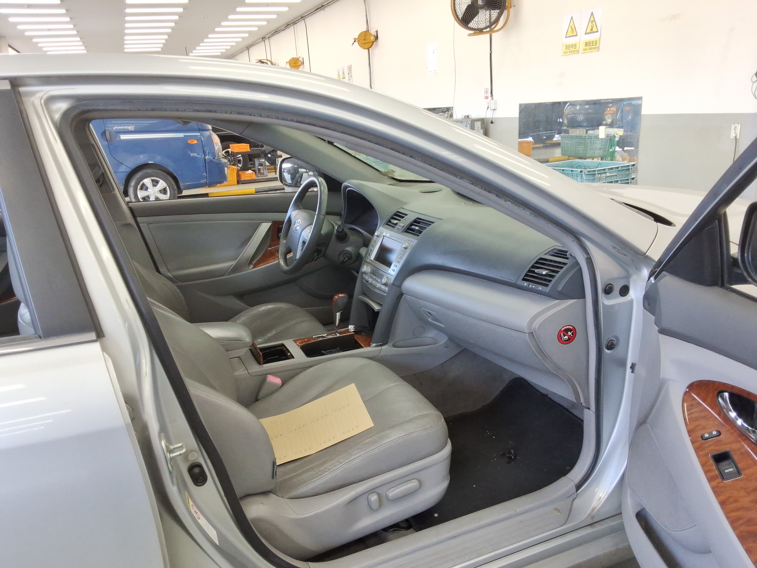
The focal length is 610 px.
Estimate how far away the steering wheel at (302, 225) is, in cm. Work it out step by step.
Opposite edges: (322, 177), (287, 274)
Actual size ~ 38.4 cm
Apparent size = sqrt((322 - 287)**2 + (274 - 177)**2) = 103 px
Distance from the camera = focal length * actual size / apparent size = 610 * 38.4 / 103 = 227.4 cm
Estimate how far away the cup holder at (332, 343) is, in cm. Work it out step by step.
Opposite edges: (300, 349), (356, 339)
Actual size ~ 18.7 cm
Apparent size = sqrt((356 - 300)**2 + (349 - 339)**2) = 57 px
Distance from the camera = focal length * actual size / apparent size = 610 * 18.7 / 57 = 200.1 cm
